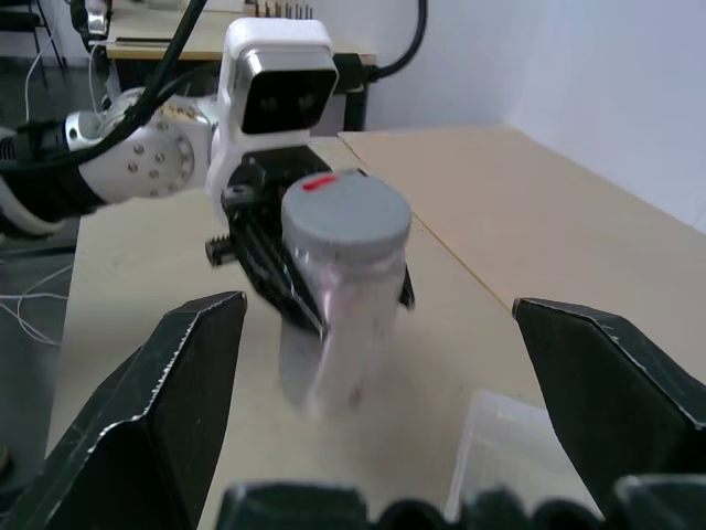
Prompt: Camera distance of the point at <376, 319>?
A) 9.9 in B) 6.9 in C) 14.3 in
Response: B) 6.9 in

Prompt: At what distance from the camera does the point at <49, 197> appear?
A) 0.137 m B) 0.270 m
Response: B) 0.270 m

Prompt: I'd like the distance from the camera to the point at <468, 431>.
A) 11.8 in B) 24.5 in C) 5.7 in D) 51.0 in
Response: A) 11.8 in

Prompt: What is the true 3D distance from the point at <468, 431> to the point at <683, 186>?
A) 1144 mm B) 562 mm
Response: B) 562 mm

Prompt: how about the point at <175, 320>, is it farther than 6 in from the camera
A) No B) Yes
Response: A) No

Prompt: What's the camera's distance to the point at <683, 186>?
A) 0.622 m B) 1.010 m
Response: A) 0.622 m

